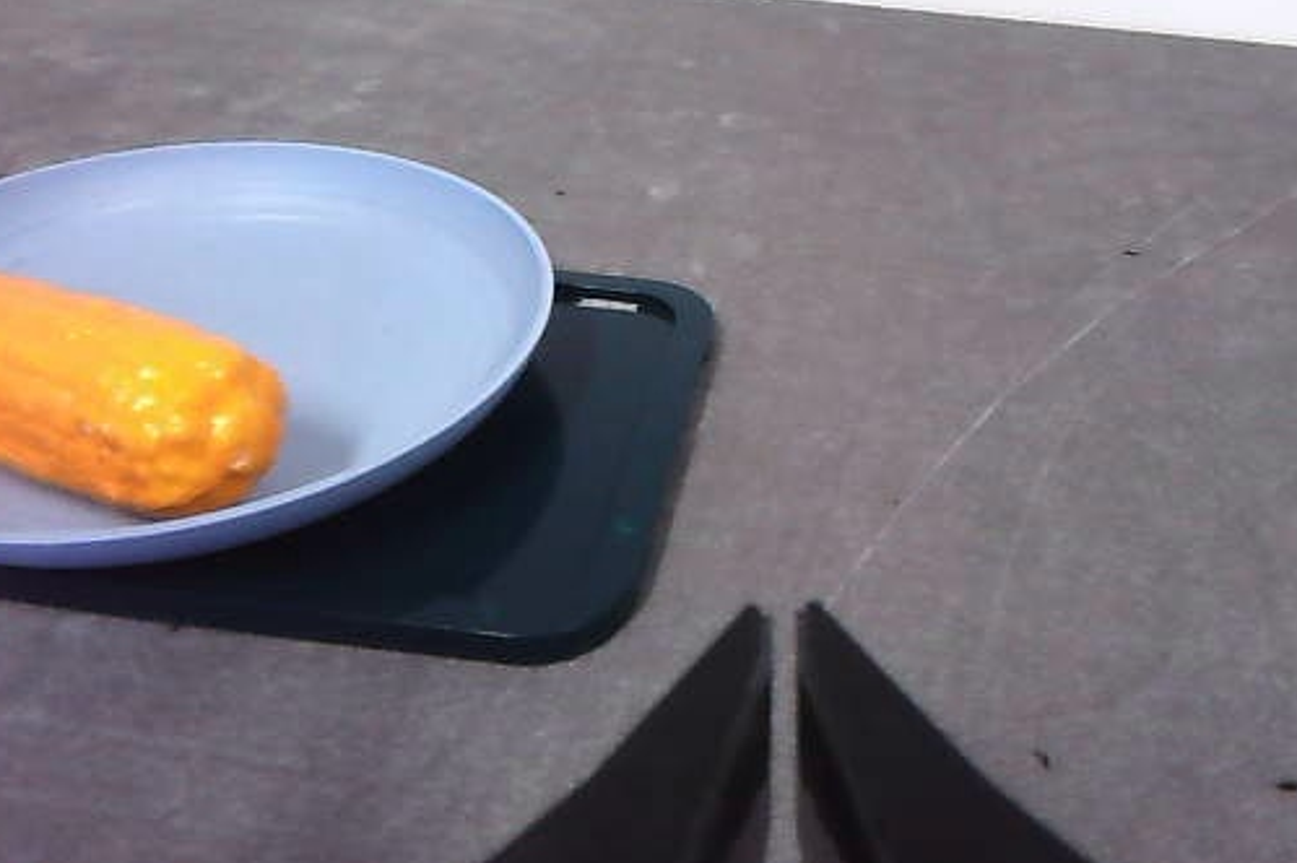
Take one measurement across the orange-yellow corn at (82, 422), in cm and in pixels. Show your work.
Actual size ≈ 4.5 cm
Edge pixels: (63, 488), (119, 302)
Apparent size = √((119 − 63)² + (488 − 302)²) = 194 px
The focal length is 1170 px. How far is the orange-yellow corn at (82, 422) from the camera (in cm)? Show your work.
Depth = focal length × actual size ÷ apparent size = 1170 × 4.5 ÷ 194 = 27.1 cm
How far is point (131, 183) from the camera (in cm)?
39.4
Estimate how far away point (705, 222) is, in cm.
45.6
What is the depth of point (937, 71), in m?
0.621
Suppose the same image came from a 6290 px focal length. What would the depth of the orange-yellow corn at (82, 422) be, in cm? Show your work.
Depth = focal length × actual size ÷ apparent size = 6290 × 4.5 ÷ 194 = 145.9 cm
